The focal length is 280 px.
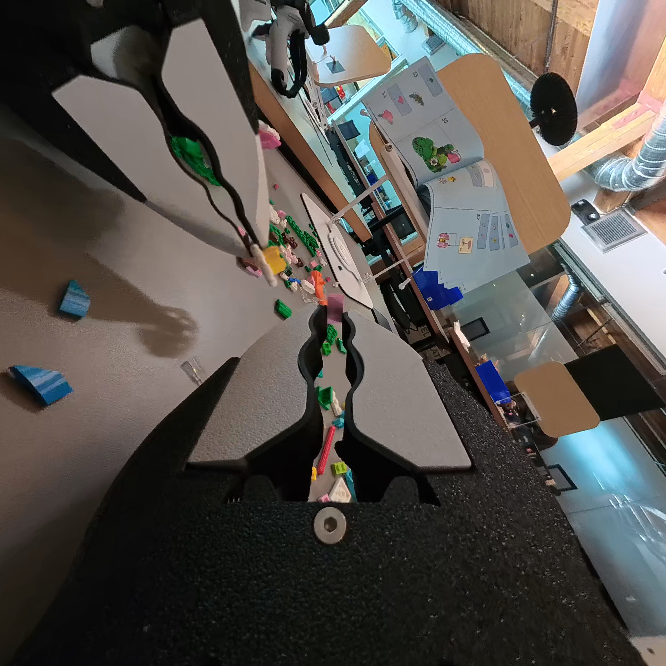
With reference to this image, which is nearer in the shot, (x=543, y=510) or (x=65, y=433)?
(x=543, y=510)

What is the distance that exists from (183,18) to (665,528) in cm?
439.4

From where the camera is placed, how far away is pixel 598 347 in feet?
10.595

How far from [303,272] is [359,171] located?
8.210 feet

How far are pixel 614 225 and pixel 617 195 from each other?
1.129 ft

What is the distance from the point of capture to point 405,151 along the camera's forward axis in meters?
0.459

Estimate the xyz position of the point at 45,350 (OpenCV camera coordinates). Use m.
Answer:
(-0.103, 0.006, 0.100)

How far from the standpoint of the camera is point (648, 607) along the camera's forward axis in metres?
2.499

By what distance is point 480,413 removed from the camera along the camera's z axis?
76 millimetres

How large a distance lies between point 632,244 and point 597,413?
3.053 metres

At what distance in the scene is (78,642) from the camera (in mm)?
37

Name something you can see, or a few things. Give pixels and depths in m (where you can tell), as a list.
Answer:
- red rod (326, 450)
- open pale-blue instruction booklet (464, 180): 0.432 m

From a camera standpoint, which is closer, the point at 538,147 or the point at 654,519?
the point at 538,147

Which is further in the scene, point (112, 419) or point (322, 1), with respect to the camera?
point (322, 1)

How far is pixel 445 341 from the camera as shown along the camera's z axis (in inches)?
72.88

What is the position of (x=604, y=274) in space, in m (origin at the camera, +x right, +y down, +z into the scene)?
(3.055, -0.654, 3.145)

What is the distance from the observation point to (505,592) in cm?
4.2

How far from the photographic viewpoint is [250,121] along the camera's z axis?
13.0 cm
